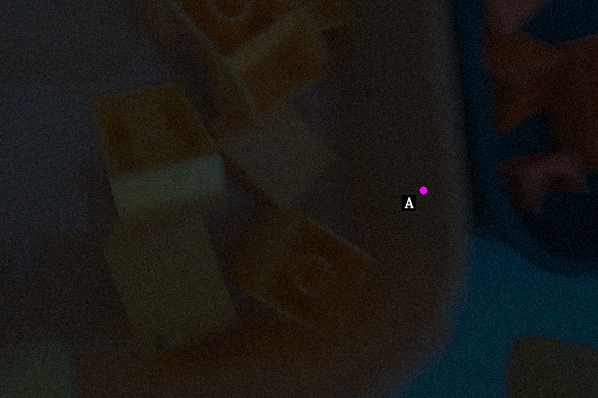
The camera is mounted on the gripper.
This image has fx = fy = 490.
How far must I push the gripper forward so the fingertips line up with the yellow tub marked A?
8.6cm
